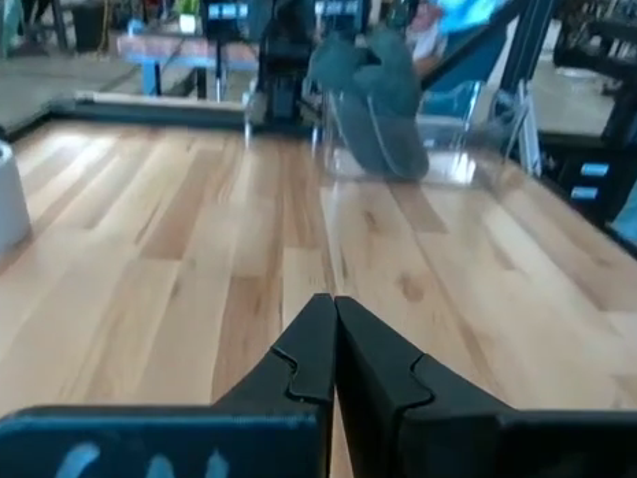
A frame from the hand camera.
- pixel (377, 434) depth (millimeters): 70
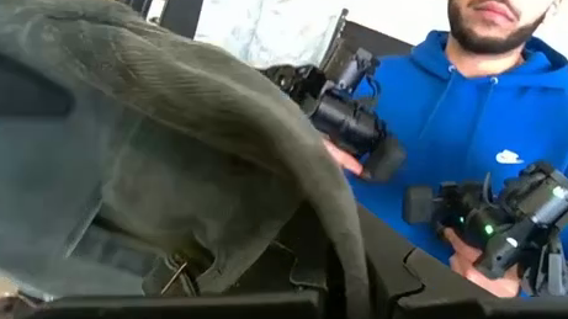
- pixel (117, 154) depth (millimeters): 121
